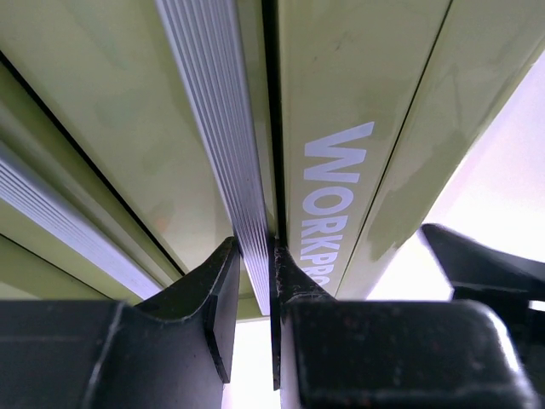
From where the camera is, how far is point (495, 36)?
68 mm

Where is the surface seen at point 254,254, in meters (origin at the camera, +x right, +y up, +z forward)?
(-0.005, -0.021, 0.148)

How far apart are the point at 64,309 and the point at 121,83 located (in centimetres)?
6.5

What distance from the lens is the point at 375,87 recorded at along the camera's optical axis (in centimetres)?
7.6

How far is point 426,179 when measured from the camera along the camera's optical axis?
11.1 centimetres

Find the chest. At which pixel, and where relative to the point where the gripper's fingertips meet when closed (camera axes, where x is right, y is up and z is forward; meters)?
(358, 103), offset (0.028, 0.042, -0.069)

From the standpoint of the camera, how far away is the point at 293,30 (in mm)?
64

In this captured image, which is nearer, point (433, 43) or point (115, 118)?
point (433, 43)

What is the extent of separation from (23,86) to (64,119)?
0.038 ft

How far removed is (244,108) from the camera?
8.3 cm

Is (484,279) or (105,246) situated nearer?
(105,246)

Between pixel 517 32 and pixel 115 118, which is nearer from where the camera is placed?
pixel 517 32

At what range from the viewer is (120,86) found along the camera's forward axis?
0.082 meters

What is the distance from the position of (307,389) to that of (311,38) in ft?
0.203

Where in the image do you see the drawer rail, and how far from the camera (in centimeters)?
[212, 128], 8.9 centimeters

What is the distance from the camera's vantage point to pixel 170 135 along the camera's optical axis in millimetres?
96

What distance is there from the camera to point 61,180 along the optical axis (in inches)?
4.02

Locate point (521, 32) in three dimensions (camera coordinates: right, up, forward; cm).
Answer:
(5.3, 3.6, 6.8)

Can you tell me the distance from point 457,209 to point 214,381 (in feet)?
2.427
